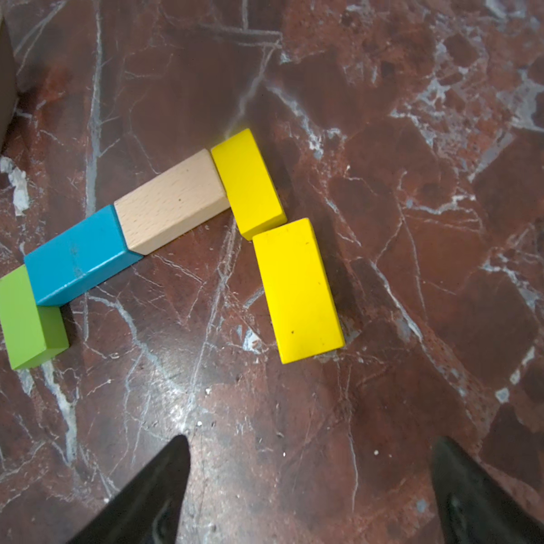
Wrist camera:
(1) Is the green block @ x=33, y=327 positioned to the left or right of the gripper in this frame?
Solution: left
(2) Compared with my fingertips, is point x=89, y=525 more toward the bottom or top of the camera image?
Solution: bottom
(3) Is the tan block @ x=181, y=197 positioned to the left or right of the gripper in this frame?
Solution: left
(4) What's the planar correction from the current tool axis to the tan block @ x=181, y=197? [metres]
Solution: left by 0.069 m, up by 0.049 m
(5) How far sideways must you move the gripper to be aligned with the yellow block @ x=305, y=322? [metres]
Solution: left by 0.003 m
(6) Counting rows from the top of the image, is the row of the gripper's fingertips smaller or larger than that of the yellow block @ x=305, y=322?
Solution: larger
